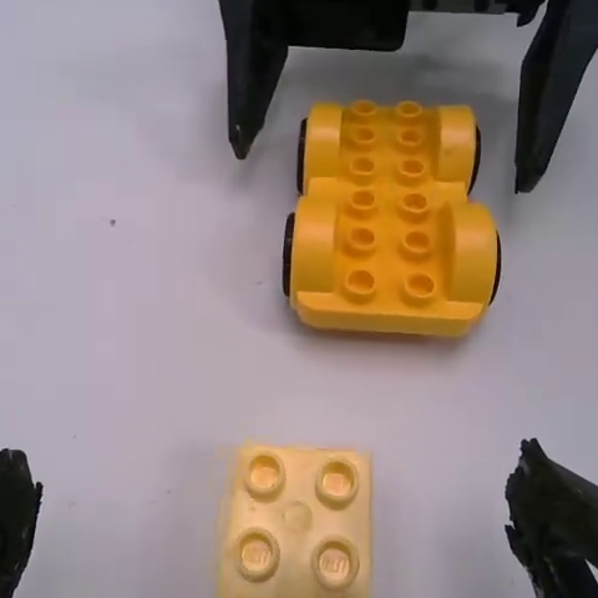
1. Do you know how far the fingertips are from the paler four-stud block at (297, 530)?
approx 16 millimeters
